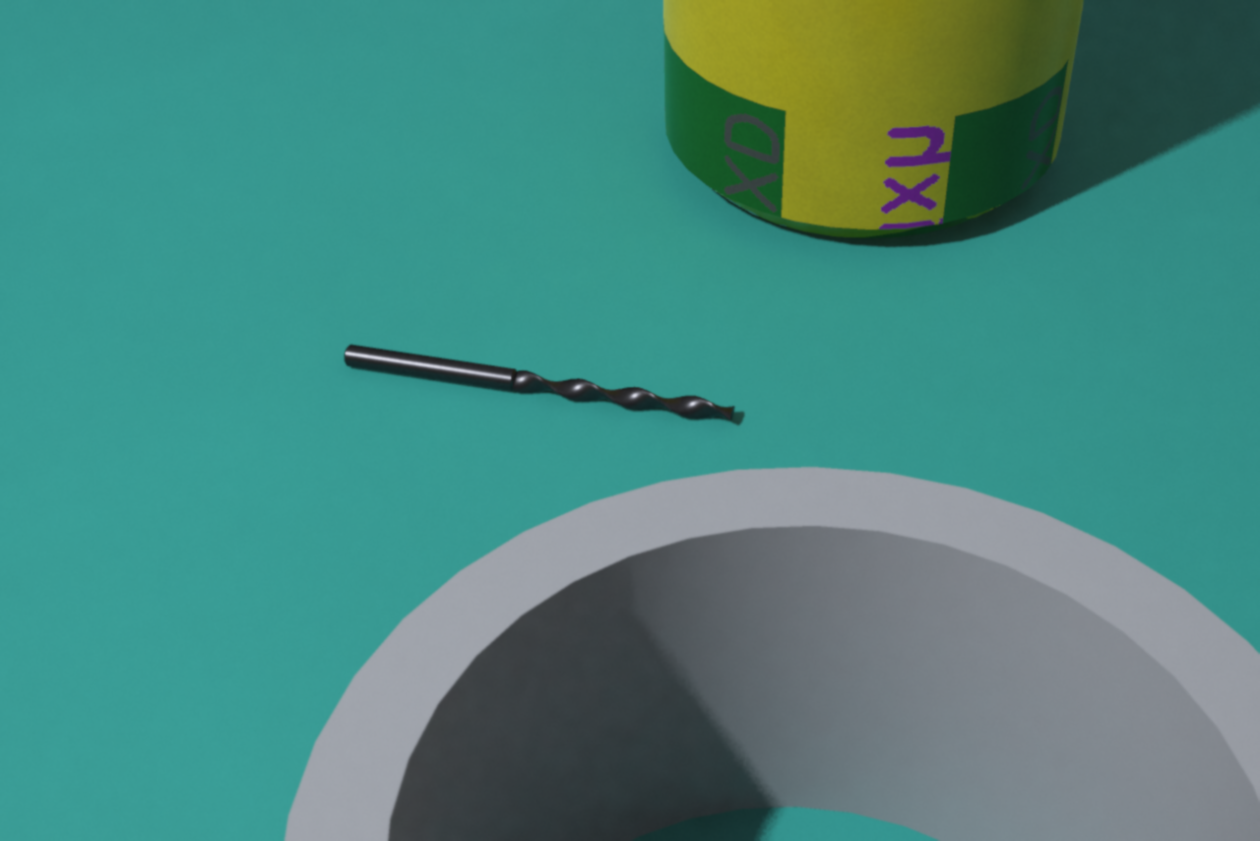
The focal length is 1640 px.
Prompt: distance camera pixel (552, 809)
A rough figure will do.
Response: That's 18 cm.

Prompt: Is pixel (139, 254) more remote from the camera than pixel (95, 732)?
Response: Yes.

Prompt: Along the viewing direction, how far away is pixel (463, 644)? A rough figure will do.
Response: Its depth is about 16 cm.

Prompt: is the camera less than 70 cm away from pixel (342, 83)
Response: Yes.

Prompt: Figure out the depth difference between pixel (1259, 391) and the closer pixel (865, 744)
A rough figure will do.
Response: It's 7 cm farther away.

